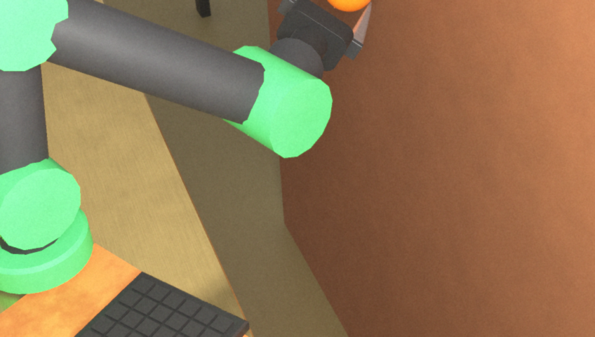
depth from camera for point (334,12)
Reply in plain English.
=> About 53 in from the camera.
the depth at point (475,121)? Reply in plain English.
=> About 39 in.
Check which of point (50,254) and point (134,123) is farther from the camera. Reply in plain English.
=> The farther one is point (134,123).
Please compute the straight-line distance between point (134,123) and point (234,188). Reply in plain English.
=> 44 in
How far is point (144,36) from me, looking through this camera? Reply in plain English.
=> 30 in.
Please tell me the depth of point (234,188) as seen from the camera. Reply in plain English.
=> Close to 86 in.
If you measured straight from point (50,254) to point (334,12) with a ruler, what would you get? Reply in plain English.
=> The distance is about 27 in.
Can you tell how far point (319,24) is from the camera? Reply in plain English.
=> Point (319,24) sits about 37 in away.
